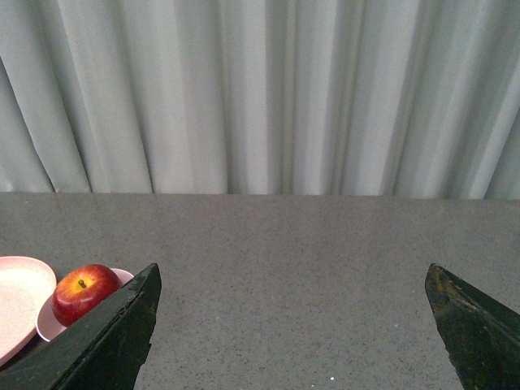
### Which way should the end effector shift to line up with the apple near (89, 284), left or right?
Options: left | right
left

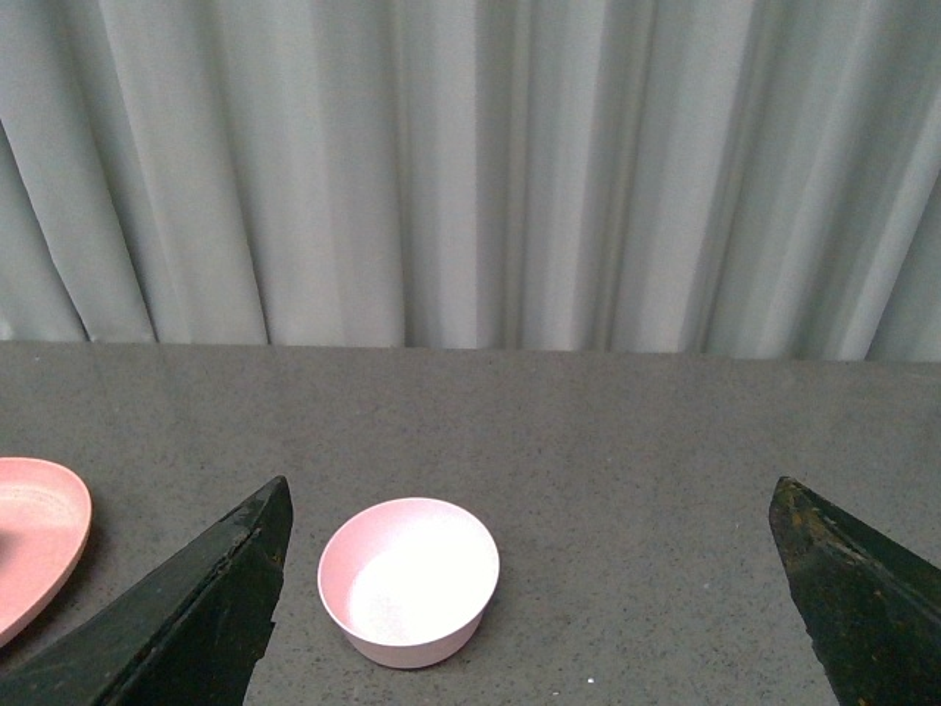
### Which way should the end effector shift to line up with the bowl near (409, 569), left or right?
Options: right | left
left

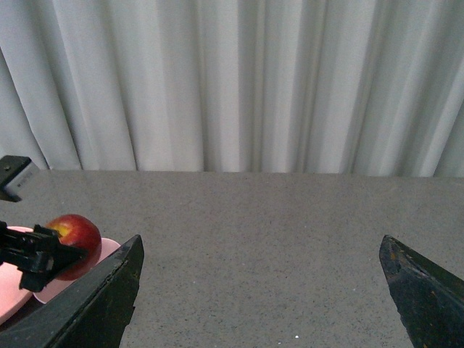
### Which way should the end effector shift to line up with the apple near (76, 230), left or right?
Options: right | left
left

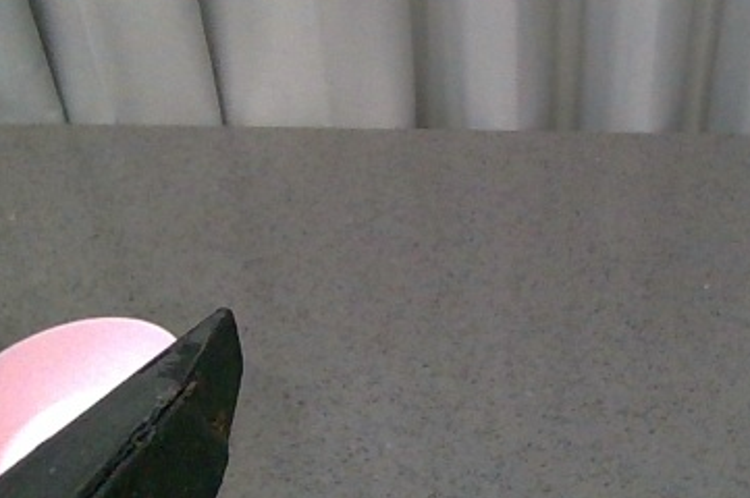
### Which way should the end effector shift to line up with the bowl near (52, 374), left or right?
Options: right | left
left

